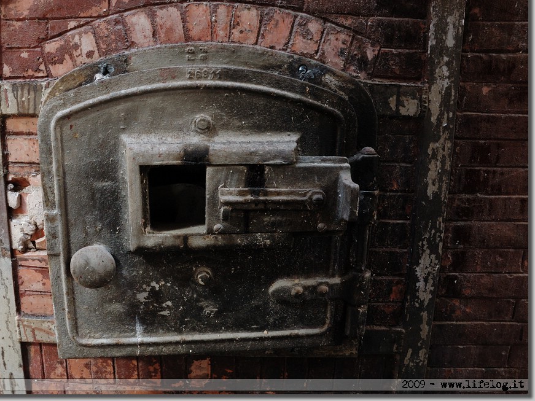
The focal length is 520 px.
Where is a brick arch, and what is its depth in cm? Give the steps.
Pixel: (209, 29)
Endpoints: (6, 63), (374, 42)
Size in the image = sqrt((374 - 6)^2 + (63 - 42)^2) = 369 px
Physical size: about 85.2 cm
Distance from the camera = focal length * physical size / size in the image = 520 * 85.2 / 369 = 120.1 cm
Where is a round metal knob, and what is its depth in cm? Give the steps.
Pixel: (93, 266)
Endpoints: (70, 267), (115, 265)
Size in the image = sqrt((115 - 70)^2 + (267 - 265)^2) = 45 px
Physical size: about 9.9 cm
Distance from the camera = focal length * physical size / size in the image = 520 * 9.9 / 45 = 114.4 cm
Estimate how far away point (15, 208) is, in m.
1.311
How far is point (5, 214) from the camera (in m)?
1.302
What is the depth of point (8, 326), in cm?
137.8
